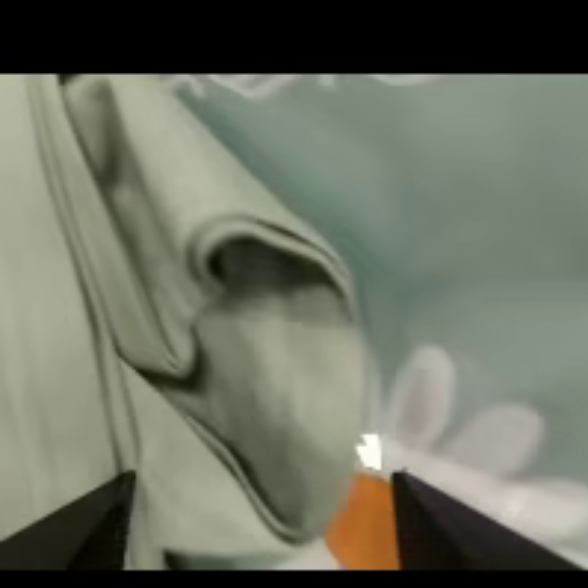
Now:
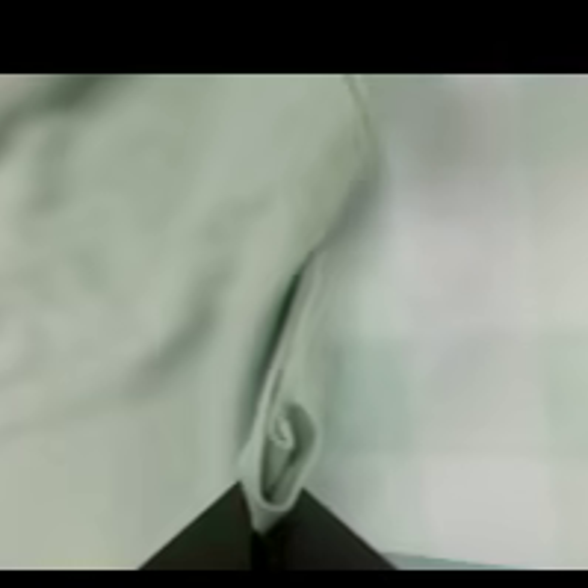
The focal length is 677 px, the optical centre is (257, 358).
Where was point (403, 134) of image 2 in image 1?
out of view
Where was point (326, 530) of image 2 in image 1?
on the gripper
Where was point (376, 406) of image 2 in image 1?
out of view
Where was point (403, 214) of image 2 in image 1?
out of view
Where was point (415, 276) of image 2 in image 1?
out of view
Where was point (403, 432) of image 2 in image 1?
out of view
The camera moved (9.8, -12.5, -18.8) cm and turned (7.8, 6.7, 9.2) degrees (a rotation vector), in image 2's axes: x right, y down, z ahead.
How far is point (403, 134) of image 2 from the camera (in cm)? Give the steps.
In image 1: out of view, so can't triangulate
Depth ≈ 18.1 cm
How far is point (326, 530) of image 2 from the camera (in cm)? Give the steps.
In image 1: it moves with the camera, so can't triangulate
Depth ≈ 15.0 cm
